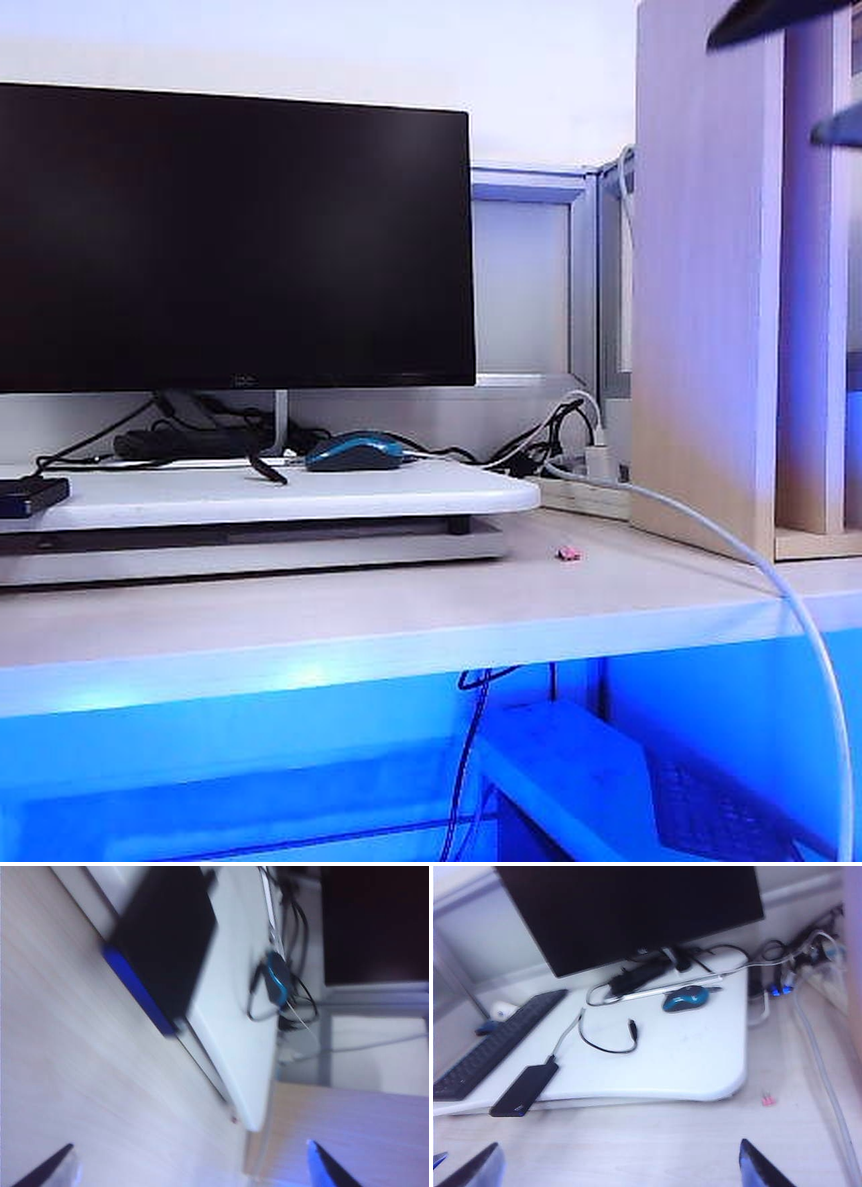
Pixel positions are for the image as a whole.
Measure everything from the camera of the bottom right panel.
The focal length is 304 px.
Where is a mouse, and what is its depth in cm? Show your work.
Pixel: (685, 998)
Opposite edges: (663, 1002), (708, 994)
Apparent size = sqrt((708 - 663)^2 + (1002 - 994)^2) = 46 px
Real size: about 9.0 cm
Distance = focal length * real size / apparent size = 304 * 9.0 / 46 = 59.5 cm
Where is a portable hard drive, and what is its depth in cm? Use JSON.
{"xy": [523, 1090], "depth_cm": 54.9}
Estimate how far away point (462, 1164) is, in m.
0.550
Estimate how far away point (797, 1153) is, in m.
0.353
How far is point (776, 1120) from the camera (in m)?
0.396
